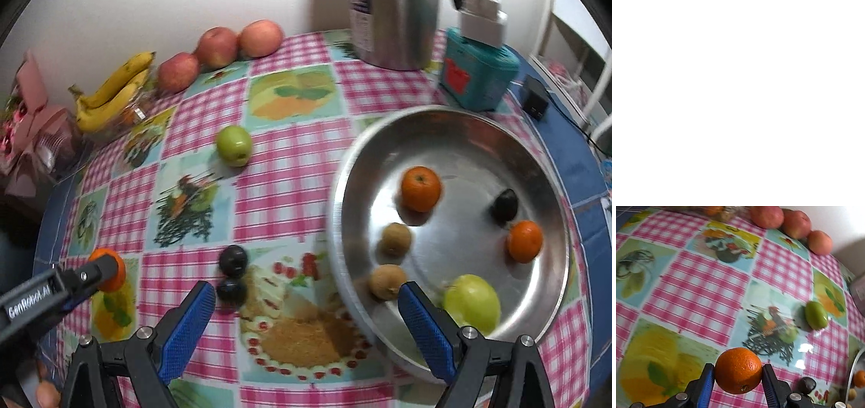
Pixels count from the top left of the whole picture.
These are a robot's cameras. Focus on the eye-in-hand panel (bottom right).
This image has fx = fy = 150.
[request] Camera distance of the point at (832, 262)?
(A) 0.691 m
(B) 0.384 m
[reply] (B) 0.384 m
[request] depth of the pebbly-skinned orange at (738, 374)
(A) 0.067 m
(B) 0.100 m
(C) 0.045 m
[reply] (B) 0.100 m
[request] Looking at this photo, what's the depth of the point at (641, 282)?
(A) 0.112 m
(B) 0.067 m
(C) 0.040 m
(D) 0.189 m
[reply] (D) 0.189 m
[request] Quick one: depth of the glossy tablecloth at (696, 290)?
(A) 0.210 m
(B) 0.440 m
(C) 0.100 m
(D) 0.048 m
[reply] (A) 0.210 m
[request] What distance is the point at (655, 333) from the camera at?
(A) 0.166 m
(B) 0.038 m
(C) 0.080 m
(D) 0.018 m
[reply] (A) 0.166 m
